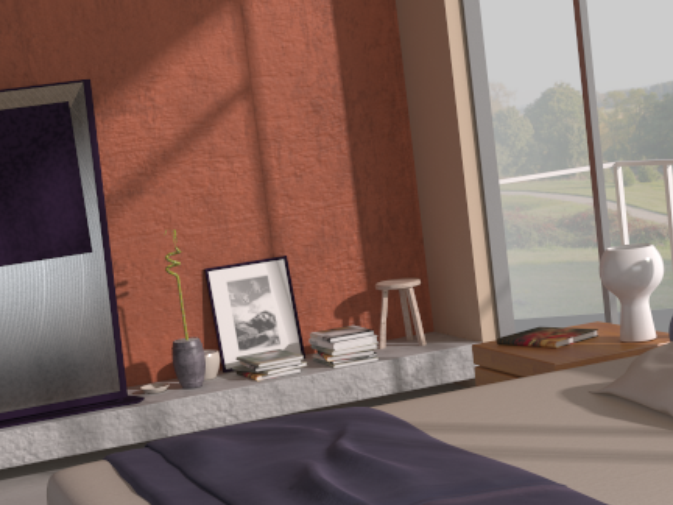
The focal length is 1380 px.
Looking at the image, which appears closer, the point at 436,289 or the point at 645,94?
the point at 436,289

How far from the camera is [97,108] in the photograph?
7008 mm

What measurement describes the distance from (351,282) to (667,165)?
68.1 inches

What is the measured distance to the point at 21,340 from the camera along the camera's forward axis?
21.2 ft

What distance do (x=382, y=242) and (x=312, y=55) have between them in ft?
3.54

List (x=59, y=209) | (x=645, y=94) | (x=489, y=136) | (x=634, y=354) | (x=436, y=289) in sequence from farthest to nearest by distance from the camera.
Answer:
1. (x=645, y=94)
2. (x=436, y=289)
3. (x=489, y=136)
4. (x=59, y=209)
5. (x=634, y=354)

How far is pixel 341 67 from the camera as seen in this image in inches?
295

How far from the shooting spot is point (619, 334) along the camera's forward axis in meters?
5.30

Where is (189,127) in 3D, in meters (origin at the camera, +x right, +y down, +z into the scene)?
(-0.77, -0.65, 7.19)

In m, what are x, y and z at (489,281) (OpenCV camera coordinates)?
(0.78, 0.15, 7.21)

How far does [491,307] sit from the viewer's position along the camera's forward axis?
284 inches

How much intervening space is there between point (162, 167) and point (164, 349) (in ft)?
3.13

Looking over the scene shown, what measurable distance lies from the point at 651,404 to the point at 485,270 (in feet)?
10.8

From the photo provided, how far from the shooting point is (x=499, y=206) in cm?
718

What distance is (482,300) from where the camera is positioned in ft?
23.6

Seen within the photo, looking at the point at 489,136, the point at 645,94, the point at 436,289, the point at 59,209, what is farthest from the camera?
the point at 645,94

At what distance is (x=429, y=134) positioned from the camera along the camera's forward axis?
7.44 metres

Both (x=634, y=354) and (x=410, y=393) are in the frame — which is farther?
(x=410, y=393)

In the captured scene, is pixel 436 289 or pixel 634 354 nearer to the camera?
pixel 634 354

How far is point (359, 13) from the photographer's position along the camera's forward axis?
751 cm

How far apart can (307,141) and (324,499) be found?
4345mm

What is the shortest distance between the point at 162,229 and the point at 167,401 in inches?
39.6

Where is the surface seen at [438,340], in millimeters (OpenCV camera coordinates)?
(538, 470, 7431)
